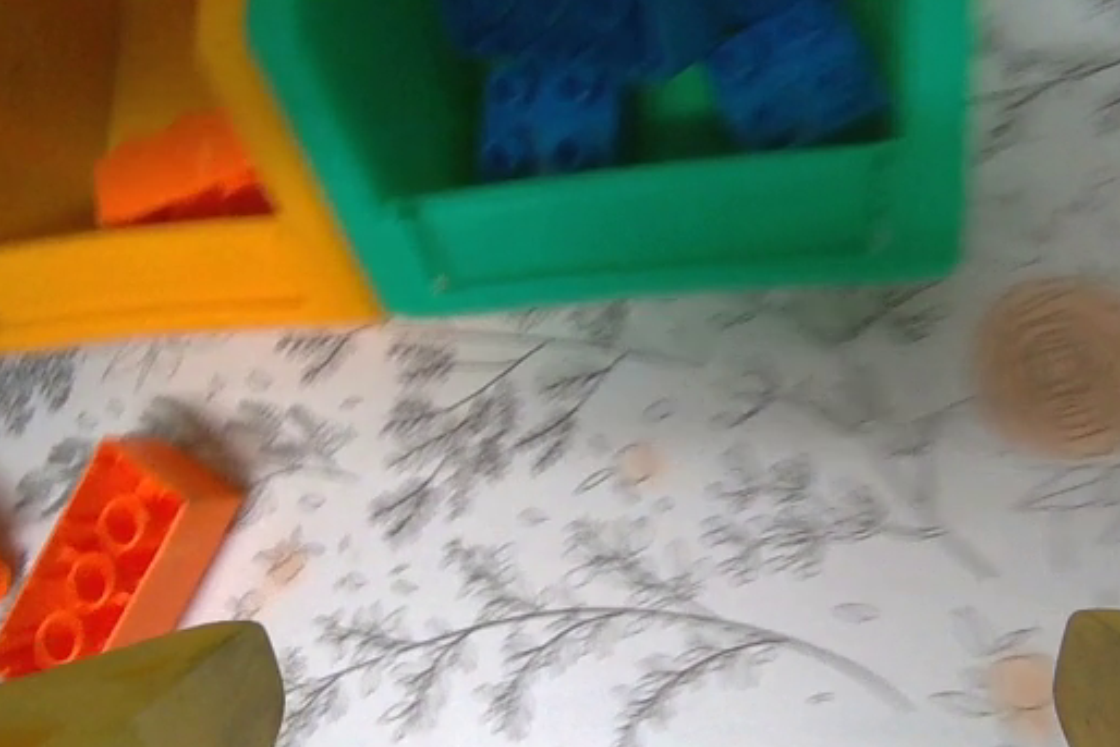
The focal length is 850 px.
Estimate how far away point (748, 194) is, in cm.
15.8
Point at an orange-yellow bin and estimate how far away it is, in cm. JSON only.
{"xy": [77, 44], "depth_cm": 23.9}
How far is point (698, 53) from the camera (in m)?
0.175
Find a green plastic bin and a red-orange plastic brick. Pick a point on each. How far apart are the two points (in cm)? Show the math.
Green plastic bin: at (382, 99), depth ≈ 16.9 cm
Red-orange plastic brick: at (144, 519), depth ≈ 20.4 cm
Difference in the image plane ≈ 11.5 cm
Depth difference = 20.4 - 16.9 = 3.5 cm
Distance = √(difference in the image plane² + depth difference²) = √(11.5² + 3.5²) = 12.0 cm
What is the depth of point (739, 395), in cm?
19.5
